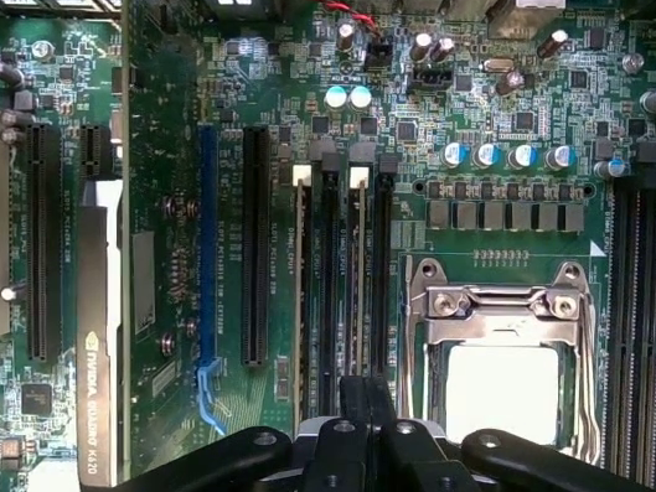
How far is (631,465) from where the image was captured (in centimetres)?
19.3

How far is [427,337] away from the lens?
188 mm

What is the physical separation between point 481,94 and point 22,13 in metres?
0.18

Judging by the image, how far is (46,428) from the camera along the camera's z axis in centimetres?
19.3

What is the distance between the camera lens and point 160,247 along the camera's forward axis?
0.464 feet

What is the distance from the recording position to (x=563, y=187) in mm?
190

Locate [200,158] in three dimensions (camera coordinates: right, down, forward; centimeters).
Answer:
(-4.7, -3.3, 18.0)

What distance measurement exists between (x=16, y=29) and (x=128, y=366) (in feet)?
0.49

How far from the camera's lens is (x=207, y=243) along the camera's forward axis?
0.19m

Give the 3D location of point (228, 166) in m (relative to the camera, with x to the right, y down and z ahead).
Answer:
(-0.039, -0.031, 0.189)

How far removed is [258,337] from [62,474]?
9.2 centimetres

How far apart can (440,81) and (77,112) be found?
14.0 centimetres

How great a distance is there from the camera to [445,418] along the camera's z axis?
7.37 inches

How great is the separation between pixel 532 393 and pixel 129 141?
166 millimetres

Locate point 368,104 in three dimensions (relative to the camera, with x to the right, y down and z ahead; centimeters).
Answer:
(1.6, -5.4, 18.6)

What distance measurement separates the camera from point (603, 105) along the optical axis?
0.19 meters

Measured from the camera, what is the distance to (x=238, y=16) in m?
0.18

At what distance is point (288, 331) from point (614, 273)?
130mm
